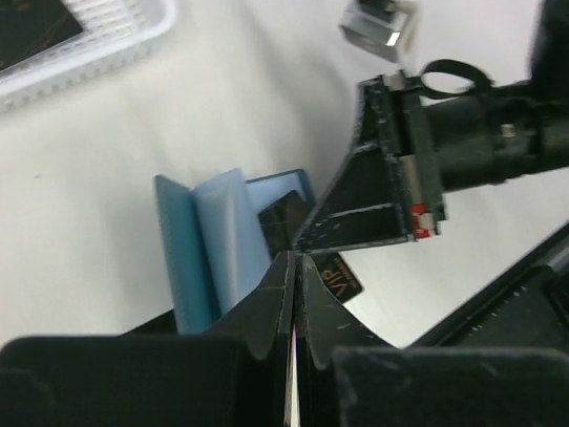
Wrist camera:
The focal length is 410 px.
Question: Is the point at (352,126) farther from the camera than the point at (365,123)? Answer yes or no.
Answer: yes

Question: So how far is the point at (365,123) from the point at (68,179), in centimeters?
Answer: Straight line: 19.5cm.

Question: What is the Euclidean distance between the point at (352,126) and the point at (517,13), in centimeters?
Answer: Close to 25.1cm.

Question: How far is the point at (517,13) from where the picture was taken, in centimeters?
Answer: It's roughly 42.6cm from the lens.

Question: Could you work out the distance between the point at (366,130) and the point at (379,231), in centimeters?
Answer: Roughly 6.3cm in a straight line.

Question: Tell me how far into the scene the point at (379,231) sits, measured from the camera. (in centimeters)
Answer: 25.7cm from the camera.

